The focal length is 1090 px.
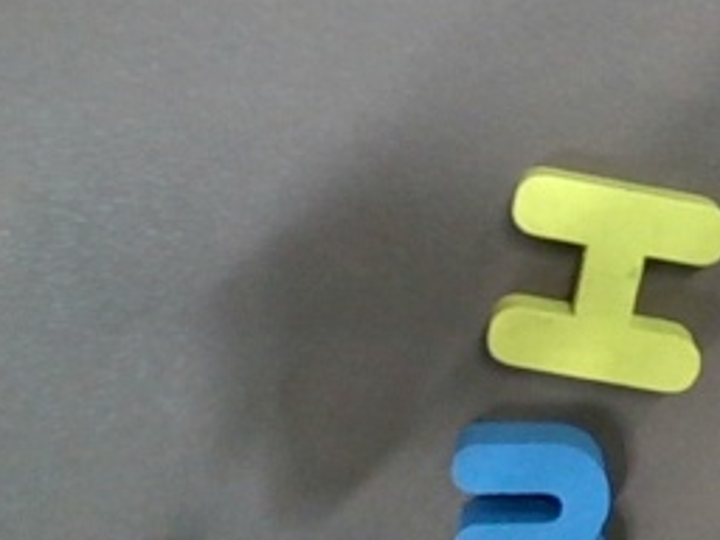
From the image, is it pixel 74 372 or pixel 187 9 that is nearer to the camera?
pixel 187 9

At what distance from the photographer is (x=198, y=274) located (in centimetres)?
17.4

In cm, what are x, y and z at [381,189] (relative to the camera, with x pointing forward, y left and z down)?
(16.6, -0.4, -1.2)

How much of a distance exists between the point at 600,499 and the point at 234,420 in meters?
0.059

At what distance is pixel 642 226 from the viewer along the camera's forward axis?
0.152 m

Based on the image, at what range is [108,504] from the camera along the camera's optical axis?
0.189 m

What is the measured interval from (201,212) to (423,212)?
0.034 meters

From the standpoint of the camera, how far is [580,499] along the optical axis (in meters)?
0.168

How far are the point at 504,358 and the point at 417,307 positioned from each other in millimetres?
17

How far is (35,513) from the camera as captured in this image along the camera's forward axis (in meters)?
0.192

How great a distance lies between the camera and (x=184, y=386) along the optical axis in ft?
0.593

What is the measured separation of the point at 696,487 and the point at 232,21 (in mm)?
103

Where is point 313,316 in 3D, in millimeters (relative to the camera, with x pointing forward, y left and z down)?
(174, 7, 7)

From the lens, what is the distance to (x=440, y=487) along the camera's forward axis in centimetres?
18.0

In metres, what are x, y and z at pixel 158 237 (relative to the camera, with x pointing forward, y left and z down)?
(0.174, 0.030, -0.005)

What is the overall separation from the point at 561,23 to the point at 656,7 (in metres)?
0.014

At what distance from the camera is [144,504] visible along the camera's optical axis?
18.8 cm

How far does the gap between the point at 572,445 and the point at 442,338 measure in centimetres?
2.6

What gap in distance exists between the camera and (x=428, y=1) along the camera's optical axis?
0.156 m
